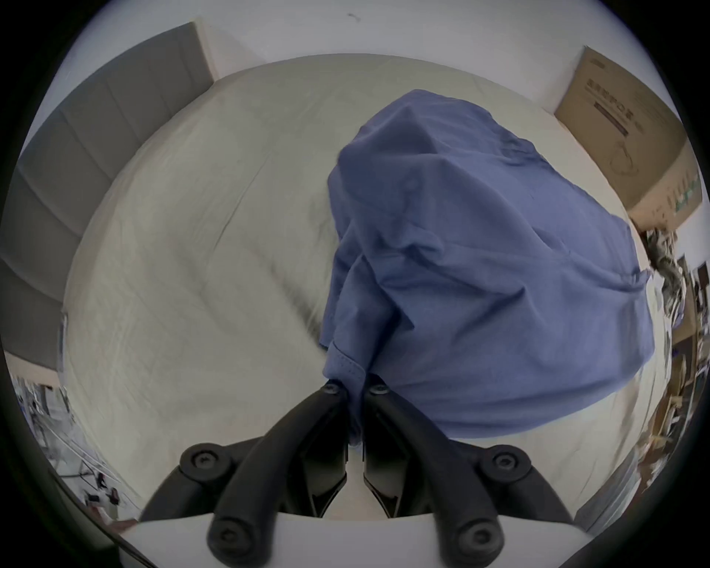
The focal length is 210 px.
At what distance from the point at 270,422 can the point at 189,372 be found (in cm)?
7.7

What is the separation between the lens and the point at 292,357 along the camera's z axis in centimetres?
12.8

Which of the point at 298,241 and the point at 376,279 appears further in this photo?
the point at 298,241

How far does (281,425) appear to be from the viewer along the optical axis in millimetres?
62

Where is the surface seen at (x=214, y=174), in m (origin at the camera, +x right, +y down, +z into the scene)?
(-0.167, -0.131, 0.190)

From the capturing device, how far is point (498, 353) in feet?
0.376

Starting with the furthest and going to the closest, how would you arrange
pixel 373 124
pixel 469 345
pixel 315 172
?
pixel 373 124 > pixel 315 172 > pixel 469 345

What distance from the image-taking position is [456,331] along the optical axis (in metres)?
0.119

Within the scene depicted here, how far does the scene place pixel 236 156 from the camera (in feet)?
0.652

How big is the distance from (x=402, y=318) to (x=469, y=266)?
57 millimetres

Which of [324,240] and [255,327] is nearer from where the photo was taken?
[255,327]

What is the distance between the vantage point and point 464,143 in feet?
0.600

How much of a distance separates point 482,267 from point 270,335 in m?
0.151

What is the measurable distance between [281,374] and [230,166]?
0.231 metres

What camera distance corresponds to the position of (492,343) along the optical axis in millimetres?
117

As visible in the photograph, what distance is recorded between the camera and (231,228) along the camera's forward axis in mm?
162

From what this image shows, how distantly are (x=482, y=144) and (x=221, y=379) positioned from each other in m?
0.354

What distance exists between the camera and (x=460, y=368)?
0.115m

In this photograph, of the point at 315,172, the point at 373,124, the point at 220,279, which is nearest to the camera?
the point at 220,279

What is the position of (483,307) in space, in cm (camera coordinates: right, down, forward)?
(8.4, 1.5, 12.1)

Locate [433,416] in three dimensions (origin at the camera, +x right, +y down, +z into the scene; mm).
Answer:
(52, 87, 115)

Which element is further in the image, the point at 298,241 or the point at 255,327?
the point at 298,241

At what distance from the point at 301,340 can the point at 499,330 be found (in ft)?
0.441
